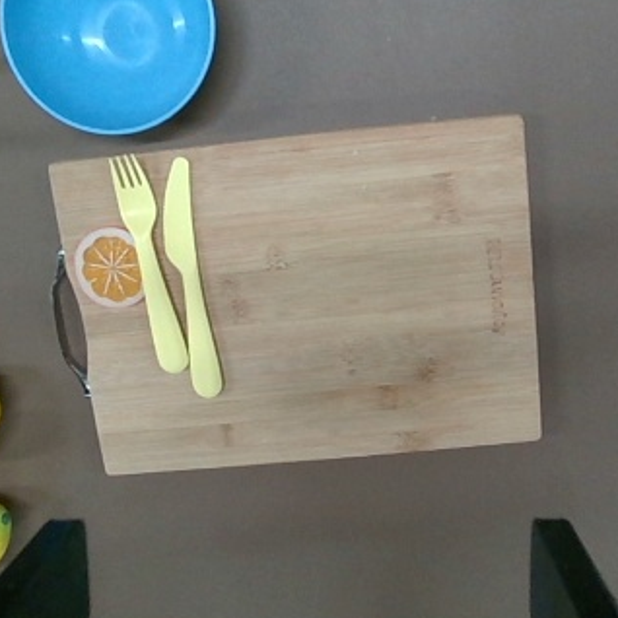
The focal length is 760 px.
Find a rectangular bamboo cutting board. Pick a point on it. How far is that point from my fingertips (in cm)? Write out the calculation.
Where the fingertips would meet: pixel (310, 536), depth ~ 16.4 cm
Rectangular bamboo cutting board: pixel (313, 294), depth ~ 53.8 cm
Ahead = object depth - fingertip depth = 53.8 - 16.4 = 37.4 cm
Right of the fingertips ~ -2.1 cm
Down from the fingertips ~ -3.2 cm
Distance = sqrt(ahead**2 + right**2 + down**2) = sqrt(37.4**2 + (-2.1)**2 + (-3.2)**2) = 37.6 cm
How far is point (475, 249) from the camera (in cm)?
52.8
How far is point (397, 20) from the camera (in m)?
0.512
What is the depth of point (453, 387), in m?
0.549
